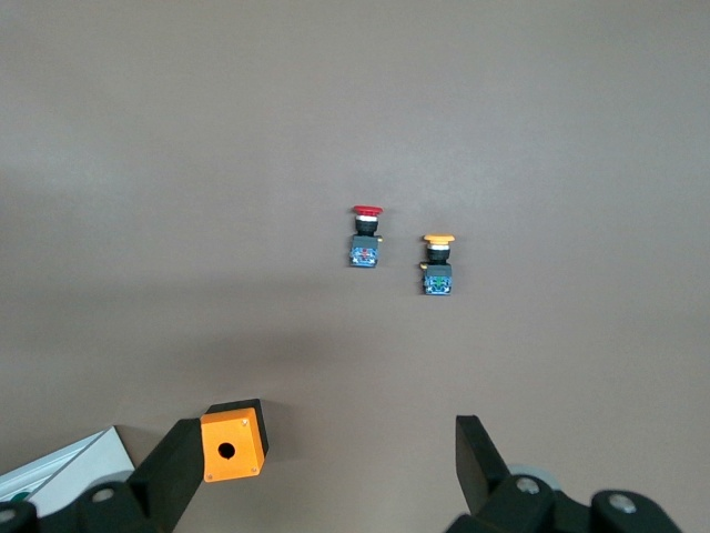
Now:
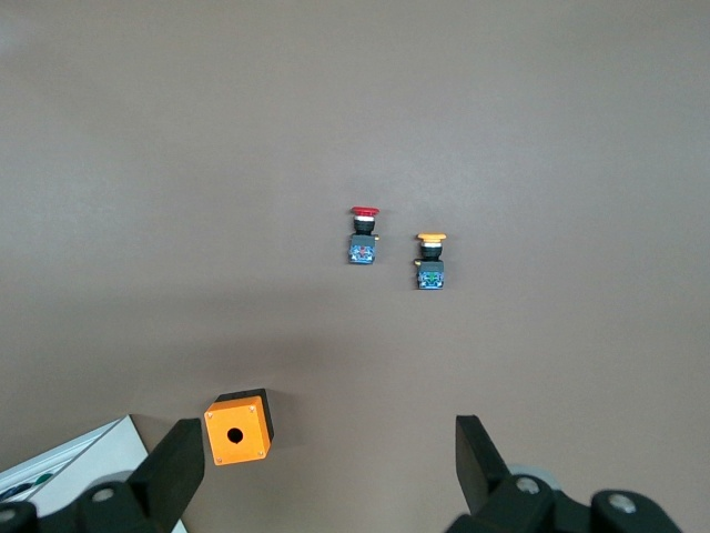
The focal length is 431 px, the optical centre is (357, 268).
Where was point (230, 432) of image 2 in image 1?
[221, 447]
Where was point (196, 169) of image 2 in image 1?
[187, 163]
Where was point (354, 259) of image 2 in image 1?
[355, 262]
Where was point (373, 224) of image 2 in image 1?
[376, 225]
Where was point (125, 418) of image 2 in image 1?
[110, 429]
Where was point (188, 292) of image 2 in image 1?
[177, 296]
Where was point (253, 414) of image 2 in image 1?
[246, 428]
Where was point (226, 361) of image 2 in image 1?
[218, 369]
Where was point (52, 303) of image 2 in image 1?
[31, 306]
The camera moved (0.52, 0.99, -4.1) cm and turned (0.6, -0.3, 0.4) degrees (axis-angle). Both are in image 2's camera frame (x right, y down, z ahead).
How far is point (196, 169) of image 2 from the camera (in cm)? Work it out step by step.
Same point in image 1: (187, 163)
Lens distortion: small
With the camera's turn undone = (187, 163) rotated by (-0.6, 0.3, -0.4) degrees = (189, 169)
Shift in x = 189 - 196 = -7 px, too small to triangulate
Estimated depth ≈ 60.9 cm
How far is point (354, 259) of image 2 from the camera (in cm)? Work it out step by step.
Same point in image 1: (355, 262)
Lens distortion: small
With the camera's turn undone = (355, 262) rotated by (-0.6, 0.3, -0.4) degrees = (357, 267)
Shift in y = 267 - 259 = 8 px, too small to triangulate
Estimated depth ≈ 59.3 cm
